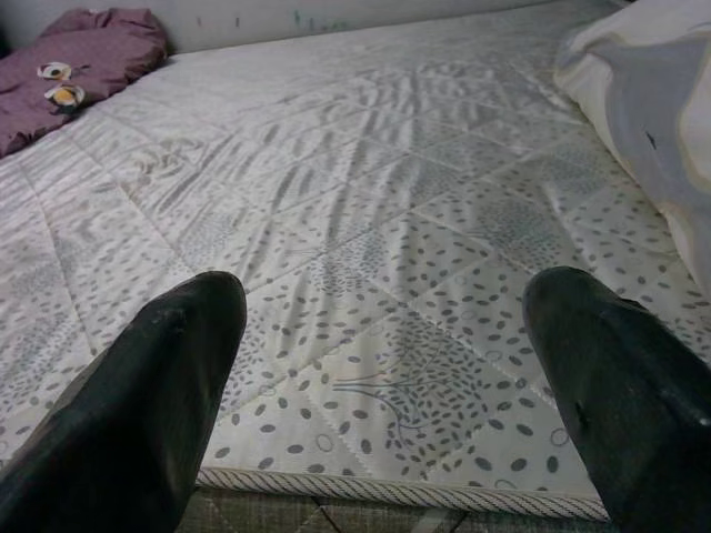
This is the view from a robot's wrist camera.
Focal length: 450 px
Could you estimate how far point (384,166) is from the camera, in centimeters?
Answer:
Approximately 53.1 cm
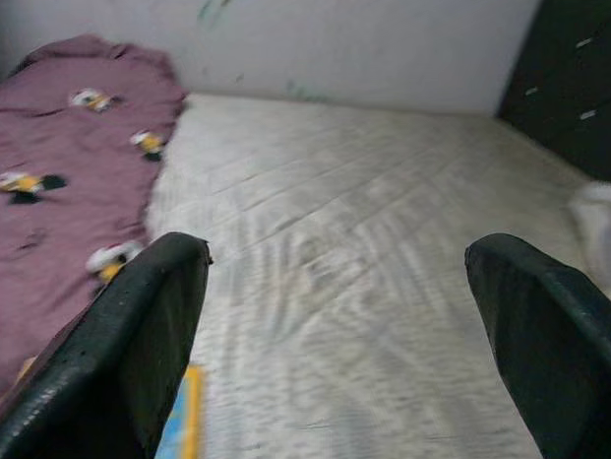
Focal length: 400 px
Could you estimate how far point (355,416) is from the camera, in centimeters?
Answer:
Approximately 47.8 cm
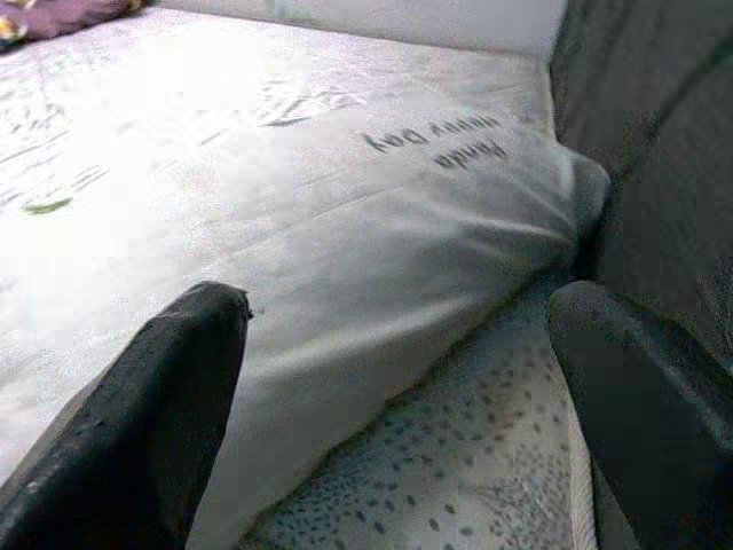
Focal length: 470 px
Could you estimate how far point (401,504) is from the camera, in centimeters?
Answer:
Approximately 33.0 cm
